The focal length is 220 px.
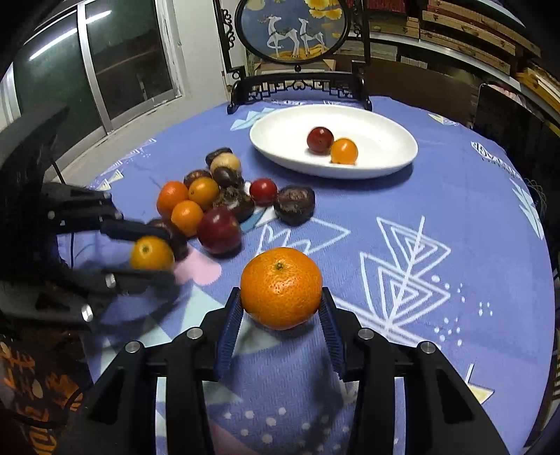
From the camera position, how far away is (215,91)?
1.232 m

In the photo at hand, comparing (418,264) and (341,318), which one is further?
(418,264)

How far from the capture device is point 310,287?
0.340 feet

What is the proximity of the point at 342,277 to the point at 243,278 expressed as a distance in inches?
3.39

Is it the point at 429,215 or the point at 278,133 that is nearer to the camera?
the point at 429,215

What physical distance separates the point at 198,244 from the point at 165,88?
1.486m

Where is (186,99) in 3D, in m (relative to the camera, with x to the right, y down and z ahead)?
(-0.637, -0.934, 1.127)

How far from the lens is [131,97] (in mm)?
895

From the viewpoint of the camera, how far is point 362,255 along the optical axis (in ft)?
0.580

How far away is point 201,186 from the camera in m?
0.216

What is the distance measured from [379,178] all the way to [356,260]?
0.135m

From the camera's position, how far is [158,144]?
423mm

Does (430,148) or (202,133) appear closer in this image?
(430,148)

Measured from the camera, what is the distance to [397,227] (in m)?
0.193

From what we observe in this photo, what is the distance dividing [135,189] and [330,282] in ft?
1.102

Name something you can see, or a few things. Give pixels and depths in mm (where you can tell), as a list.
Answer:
- pale round fruit (225, 163)
- cherry tomato (263, 190): 218 mm
- oval white plate (385, 154): 277 mm
- larger mandarin (280, 287): 100 mm
- round deer-painted screen (292, 29)
- dark red plum (219, 229): 172 mm

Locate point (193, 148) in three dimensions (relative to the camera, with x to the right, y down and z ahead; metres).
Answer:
(-0.170, -0.173, 0.369)

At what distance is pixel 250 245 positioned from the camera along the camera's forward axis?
0.645 ft
